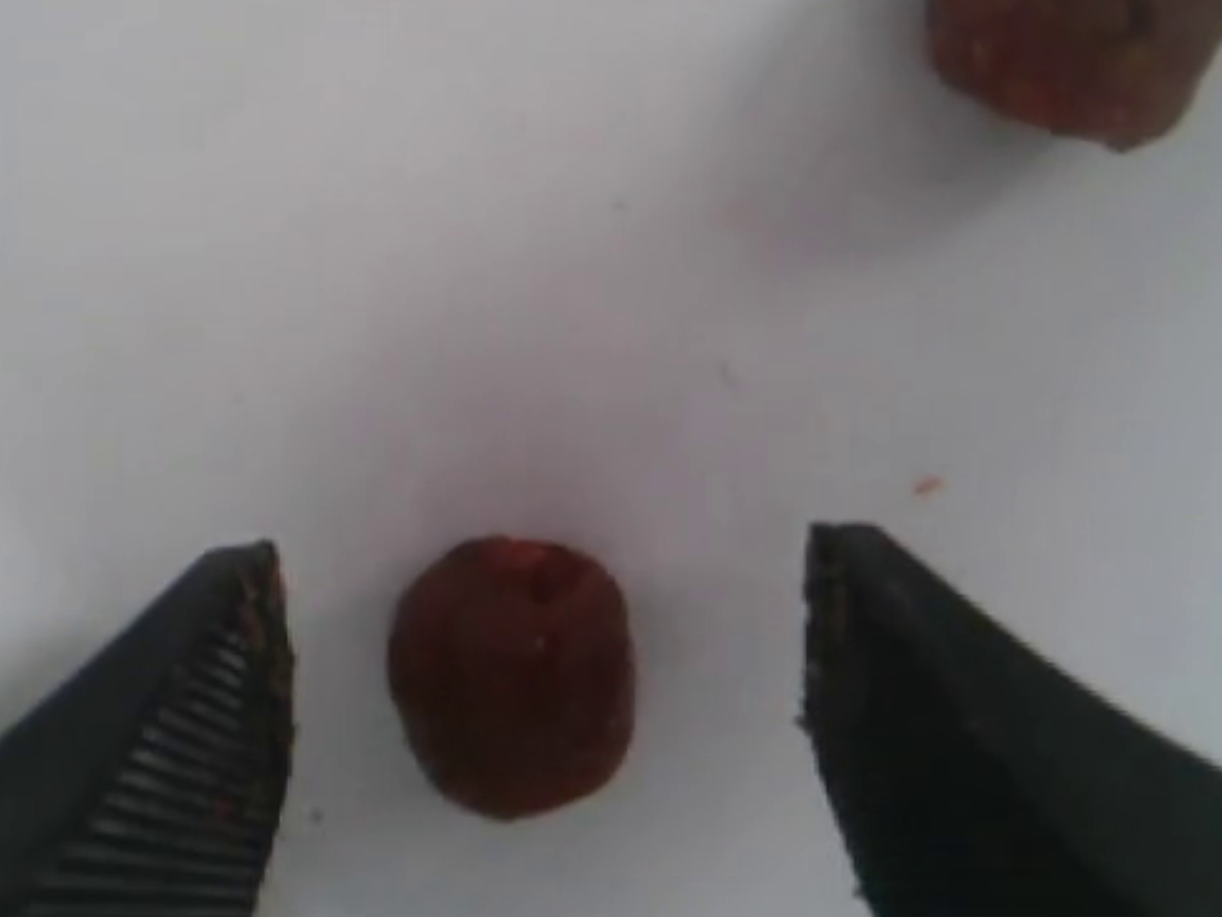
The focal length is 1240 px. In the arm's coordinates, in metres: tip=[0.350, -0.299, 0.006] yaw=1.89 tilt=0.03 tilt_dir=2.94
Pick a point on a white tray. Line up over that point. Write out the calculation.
White tray: at (371, 157)
Going straight down, the gripper lands at: (538, 596)
Offset right in the image ≈ -0.017 m
Offset up in the image ≈ 0.040 m
Image right, in the arm's axes = (cos(yaw), sin(yaw)) = (cos(1.89), sin(1.89)) = (-0.314, 0.949)
Image up, in the arm's axes = (-sin(yaw), cos(yaw)) = (-0.949, -0.314)
Move = offset right · image right + offset up · image up = -0.017 · (-0.314, 0.949) + 0.040 · (-0.949, -0.314) = (-0.033, -0.029) m
New position = tip + move = (0.350, -0.299) + (-0.033, -0.029) = (0.317, -0.328) m
Length of the move = √((-0.033)² + (-0.029)²) = 0.044 m
Lined up before the move (within 0.02 m)? 0.044 ≥ 0.02, so no
